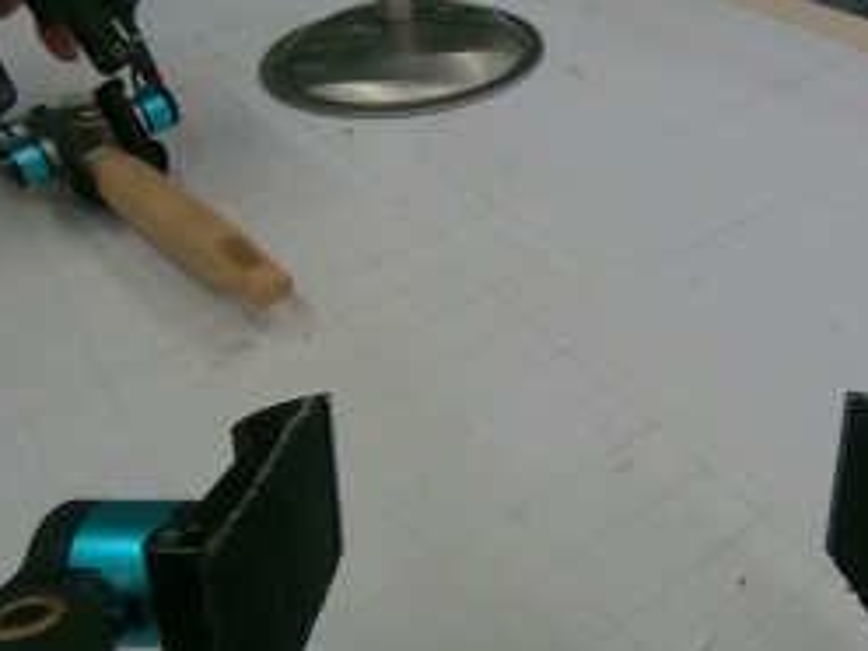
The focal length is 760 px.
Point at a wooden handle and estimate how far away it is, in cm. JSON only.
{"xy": [169, 215], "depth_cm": 26.6}
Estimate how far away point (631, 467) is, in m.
0.20
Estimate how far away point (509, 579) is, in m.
0.18
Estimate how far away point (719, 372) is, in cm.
22.7
